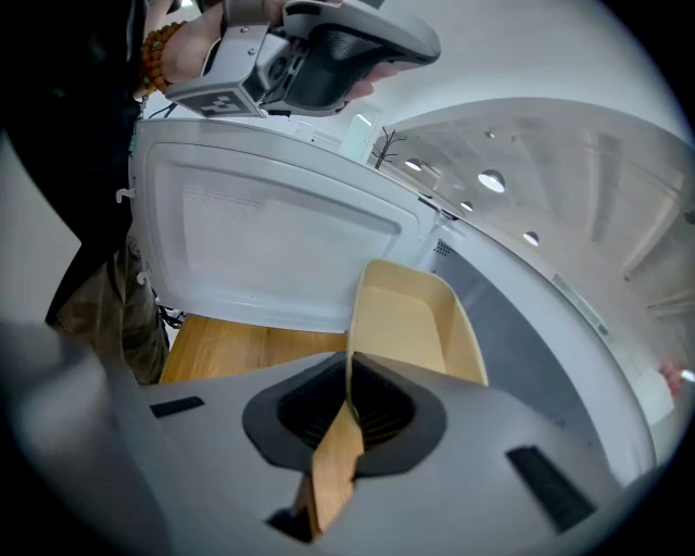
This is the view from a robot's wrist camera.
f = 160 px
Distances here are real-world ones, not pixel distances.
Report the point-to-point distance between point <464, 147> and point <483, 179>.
2.01 meters
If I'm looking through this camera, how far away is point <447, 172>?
4.32 meters
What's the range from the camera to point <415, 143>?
3.89 meters
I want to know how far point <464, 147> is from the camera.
3.08 meters
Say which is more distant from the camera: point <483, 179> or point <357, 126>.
Point <357, 126>
